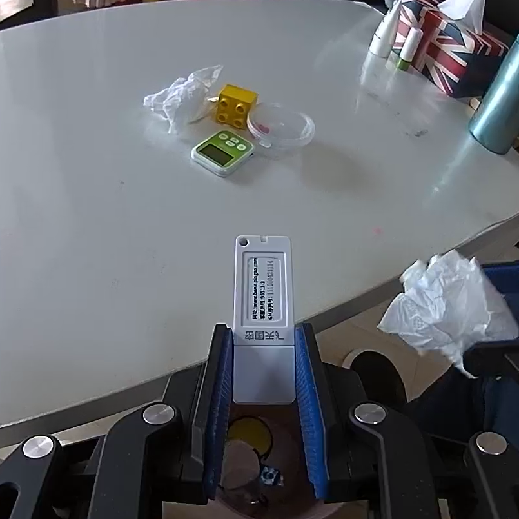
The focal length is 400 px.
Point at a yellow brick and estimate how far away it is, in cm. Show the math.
Location: (236, 105)
Opposite edges: (227, 125), (241, 87)
Size in the image = sqrt((241 - 227)**2 + (125 - 87)**2) = 40 px
Actual size ~ 3.7 cm
Depth = focal length * actual size / size in the image = 400 * 3.7 / 40 = 37.0 cm
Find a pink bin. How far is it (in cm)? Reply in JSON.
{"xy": [259, 505], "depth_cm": 52.4}
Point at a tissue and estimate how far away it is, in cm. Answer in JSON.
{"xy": [449, 311], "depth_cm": 14.7}
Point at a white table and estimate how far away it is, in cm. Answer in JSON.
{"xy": [33, 218], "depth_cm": 26.1}
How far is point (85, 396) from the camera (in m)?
0.199
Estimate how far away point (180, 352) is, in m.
0.227
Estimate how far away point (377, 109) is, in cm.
43.0
